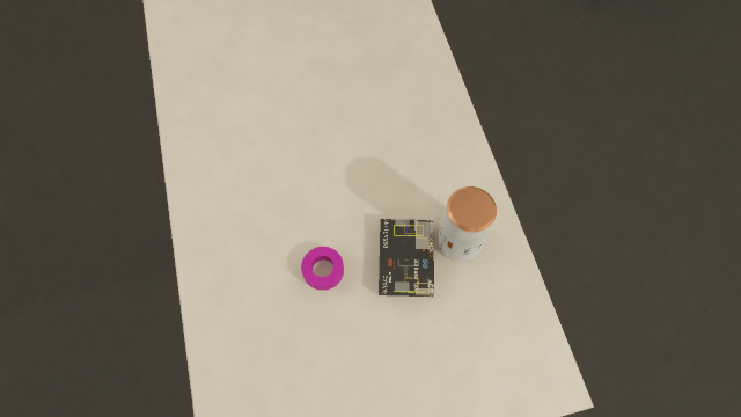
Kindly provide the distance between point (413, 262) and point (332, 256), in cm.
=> 11.8 cm
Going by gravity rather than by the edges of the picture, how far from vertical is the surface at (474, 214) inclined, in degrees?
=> 90°
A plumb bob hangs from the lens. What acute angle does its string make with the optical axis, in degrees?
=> 25°
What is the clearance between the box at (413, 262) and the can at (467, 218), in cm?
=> 0.8 cm
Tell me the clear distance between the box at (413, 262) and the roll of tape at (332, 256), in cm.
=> 5.1 cm
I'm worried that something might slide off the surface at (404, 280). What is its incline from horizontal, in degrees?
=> 0°
